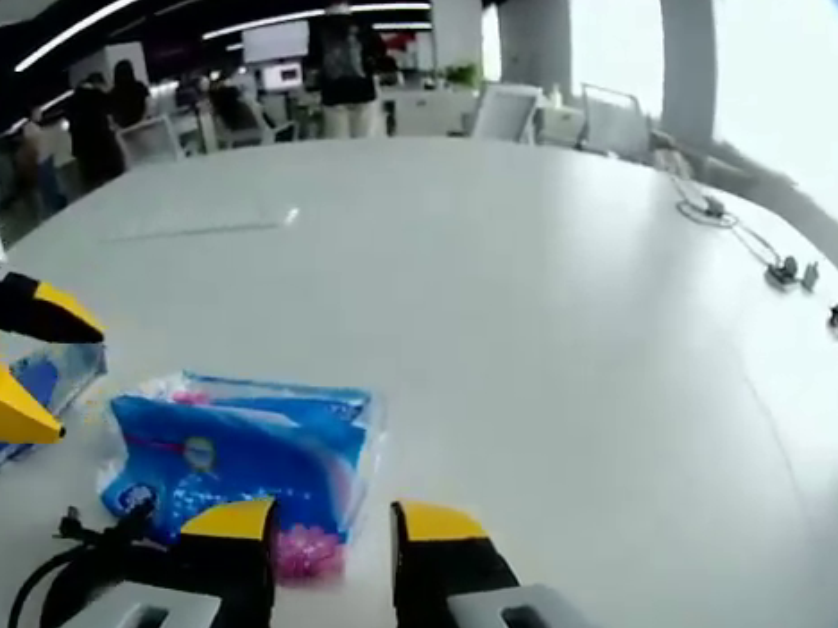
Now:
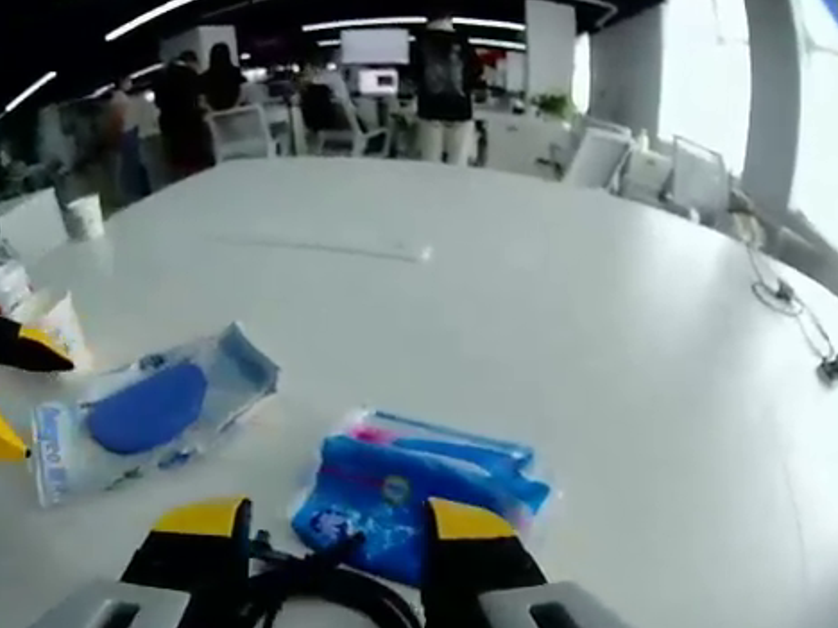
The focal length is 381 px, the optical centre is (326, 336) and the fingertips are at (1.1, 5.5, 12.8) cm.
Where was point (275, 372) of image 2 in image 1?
[102, 350]
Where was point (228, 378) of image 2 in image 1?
[72, 366]
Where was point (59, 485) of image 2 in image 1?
out of view
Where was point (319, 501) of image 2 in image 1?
[132, 475]
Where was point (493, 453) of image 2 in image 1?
[319, 402]
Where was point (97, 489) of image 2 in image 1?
out of view
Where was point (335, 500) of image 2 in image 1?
[143, 471]
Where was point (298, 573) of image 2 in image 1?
[106, 551]
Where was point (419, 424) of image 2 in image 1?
[245, 383]
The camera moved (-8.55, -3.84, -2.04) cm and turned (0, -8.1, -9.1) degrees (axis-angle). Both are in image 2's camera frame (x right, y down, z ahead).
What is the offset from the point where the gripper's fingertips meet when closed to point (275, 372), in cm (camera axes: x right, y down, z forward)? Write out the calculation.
Match in image 1: (102, 350)
Lens distortion: too large to triangulate
Estimated depth: about 27.0 cm
Right of the camera = (x - centre x) * depth / focal length = (275 - 326) * 27.0 / 381 = -3.6 cm
Down from the camera = (y - centre y) * depth / focal length = (372 - 336) * 27.0 / 381 = 2.6 cm
Offset = (right, down, depth) - fingertips = (-3.6, 2.6, 27.0) - (1.1, 5.5, 12.8) = (-4.7, -2.9, 14.2) cm
Is that point where the fingertips would close? no
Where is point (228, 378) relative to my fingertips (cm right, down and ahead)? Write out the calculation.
Match in image 1: (72, 366)
Lens distortion: too large to triangulate
Estimated depth: about 29.6 cm
Right of the camera: about -7.9 cm
Down from the camera: about 3.4 cm
Offset = (right, down, depth) - fingertips = (-7.9, 3.4, 29.6) - (1.1, 5.5, 12.8) = (-9.0, -2.1, 16.8) cm
Is that point where the fingertips would close? no
